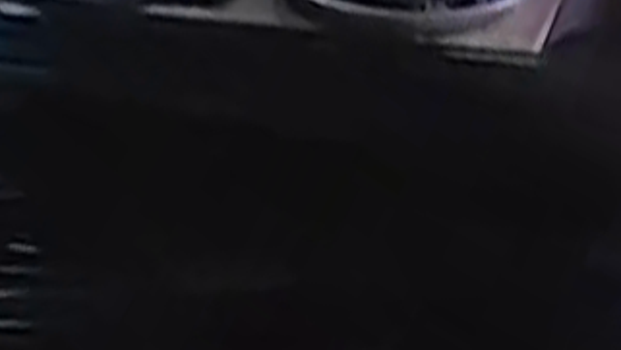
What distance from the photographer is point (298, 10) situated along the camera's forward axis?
2.861ft

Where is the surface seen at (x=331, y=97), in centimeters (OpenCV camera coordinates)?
(0.8, -2.8, 50.6)

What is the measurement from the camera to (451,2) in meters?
0.876

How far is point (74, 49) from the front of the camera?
505 millimetres

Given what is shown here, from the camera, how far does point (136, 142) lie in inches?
19.54

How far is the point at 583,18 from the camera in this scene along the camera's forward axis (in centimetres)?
149.5

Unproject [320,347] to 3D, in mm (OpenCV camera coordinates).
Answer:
(3, 61, 493)

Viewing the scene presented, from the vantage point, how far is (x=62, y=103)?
1.631ft

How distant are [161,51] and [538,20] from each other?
19.15 inches

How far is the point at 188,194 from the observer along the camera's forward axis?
0.495m

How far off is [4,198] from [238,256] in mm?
86

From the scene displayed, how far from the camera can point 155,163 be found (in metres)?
0.497

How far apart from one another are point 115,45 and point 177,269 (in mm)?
84

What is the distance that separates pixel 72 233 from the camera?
498mm

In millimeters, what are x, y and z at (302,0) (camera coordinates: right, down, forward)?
(-5, -110, 876)
